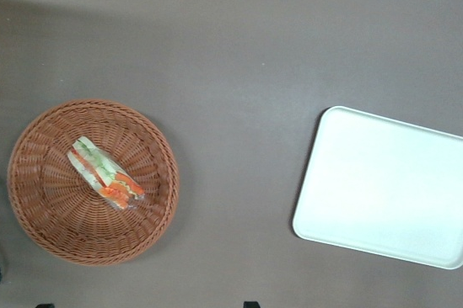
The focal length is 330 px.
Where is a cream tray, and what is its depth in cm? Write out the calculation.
Pixel: (388, 186)
Opposite edges: (374, 253), (402, 122)
Apparent size = sqrt((402 - 374)^2 + (253 - 122)^2) = 134 px
Real size ≈ 26.2 cm
Depth = focal length * real size / apparent size = 330 * 26.2 / 134 = 64.5 cm
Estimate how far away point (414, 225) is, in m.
0.647
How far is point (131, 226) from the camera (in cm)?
60.6
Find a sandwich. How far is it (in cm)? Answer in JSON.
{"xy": [106, 174], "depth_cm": 54.0}
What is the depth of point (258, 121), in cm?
61.9
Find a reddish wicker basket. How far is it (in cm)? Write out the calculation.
Pixel: (51, 223)
Opposite edges: (8, 182), (179, 182)
Apparent size = 179 - 8 = 171 px
Real size ≈ 28.6 cm
Depth = focal length * real size / apparent size = 330 * 28.6 / 171 = 55.2 cm
